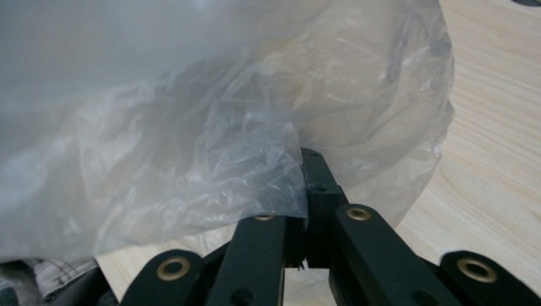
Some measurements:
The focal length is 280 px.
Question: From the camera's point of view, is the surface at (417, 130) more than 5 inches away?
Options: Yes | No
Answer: Yes

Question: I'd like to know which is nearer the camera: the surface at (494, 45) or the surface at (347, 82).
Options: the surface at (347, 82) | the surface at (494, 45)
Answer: the surface at (347, 82)

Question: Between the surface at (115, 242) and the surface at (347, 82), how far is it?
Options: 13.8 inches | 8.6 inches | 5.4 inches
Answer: 8.6 inches

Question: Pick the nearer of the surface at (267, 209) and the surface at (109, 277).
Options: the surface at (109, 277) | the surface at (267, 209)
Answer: the surface at (267, 209)

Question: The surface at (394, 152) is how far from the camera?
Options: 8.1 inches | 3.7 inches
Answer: 8.1 inches

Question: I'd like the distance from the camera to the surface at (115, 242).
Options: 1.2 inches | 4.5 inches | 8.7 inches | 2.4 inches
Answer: 8.7 inches

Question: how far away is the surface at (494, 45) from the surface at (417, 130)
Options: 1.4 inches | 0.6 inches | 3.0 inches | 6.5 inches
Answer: 6.5 inches

